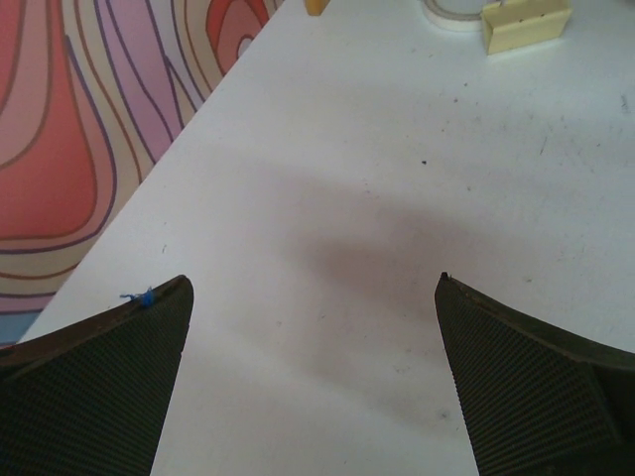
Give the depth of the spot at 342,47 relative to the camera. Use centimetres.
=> The depth at the spot at 342,47 is 33.6 centimeters.
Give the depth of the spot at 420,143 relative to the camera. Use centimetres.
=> The depth at the spot at 420,143 is 26.8 centimeters.
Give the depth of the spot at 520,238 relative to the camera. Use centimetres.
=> The depth at the spot at 520,238 is 22.0 centimeters.
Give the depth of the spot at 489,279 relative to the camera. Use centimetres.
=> The depth at the spot at 489,279 is 21.4 centimeters.
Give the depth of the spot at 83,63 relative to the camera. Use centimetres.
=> The depth at the spot at 83,63 is 31.0 centimeters.
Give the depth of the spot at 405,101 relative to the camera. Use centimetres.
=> The depth at the spot at 405,101 is 28.9 centimeters.
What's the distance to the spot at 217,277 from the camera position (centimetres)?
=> The spot at 217,277 has a depth from the camera of 25.9 centimeters.
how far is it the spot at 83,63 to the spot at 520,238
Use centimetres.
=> As the crow flies, the spot at 83,63 to the spot at 520,238 is 34.6 centimeters.
